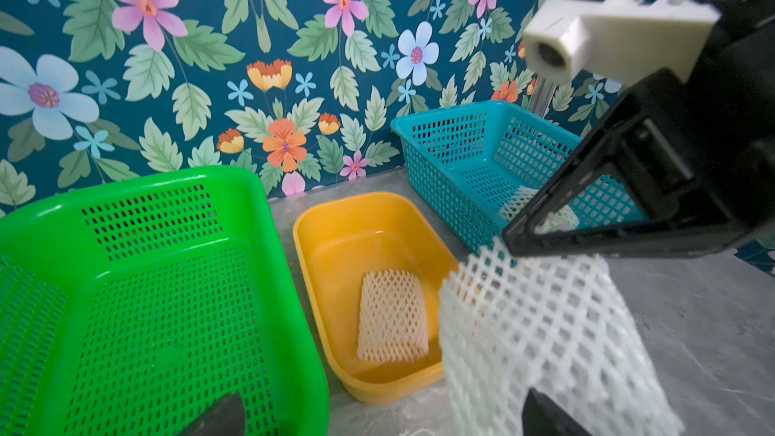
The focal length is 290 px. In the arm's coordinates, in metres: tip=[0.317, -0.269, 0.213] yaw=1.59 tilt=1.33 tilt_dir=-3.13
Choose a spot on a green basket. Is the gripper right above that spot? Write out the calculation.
Green basket: pixel (143, 309)
Where the gripper would land: below the image
Error right in the image ≈ -0.280 m
Error up in the image ≈ 0.173 m
Image right, in the arm's axes = (cos(yaw), sin(yaw)) = (cos(1.59), sin(1.59)) = (-0.019, 1.000)
Image up, in the arm's axes = (-sin(yaw), cos(yaw)) = (-1.000, -0.019)
Move = error right × image right + error up × image up = -0.280 × (-0.019, 1.000) + 0.173 × (-1.000, -0.019) = (-0.168, -0.283) m
Goal = tip + move = (0.317, -0.269) + (-0.168, -0.283) = (0.149, -0.552) m
Distance to move = √((-0.168)² + (-0.283)²) = 0.329 m
Lined up (within 0.02 m)? 0.329 ≥ 0.02, so no
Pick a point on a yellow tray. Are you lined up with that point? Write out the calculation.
Yellow tray: pixel (369, 233)
Where the gripper would land: below the image
Error right in the image ≈ -0.022 m
Error up in the image ≈ 0.302 m
Image right, in the arm's axes = (cos(yaw), sin(yaw)) = (cos(1.59), sin(1.59)) = (-0.019, 1.000)
Image up, in the arm's axes = (-sin(yaw), cos(yaw)) = (-1.000, -0.019)
Move = error right × image right + error up × image up = -0.022 × (-0.019, 1.000) + 0.302 × (-1.000, -0.019) = (-0.302, -0.028) m
Goal = tip + move = (0.317, -0.269) + (-0.302, -0.028) = (0.015, -0.297) m
Distance to move = √((-0.302)² + (-0.028)²) = 0.303 m
Lined up (within 0.02 m)? 0.303 ≥ 0.02, so no
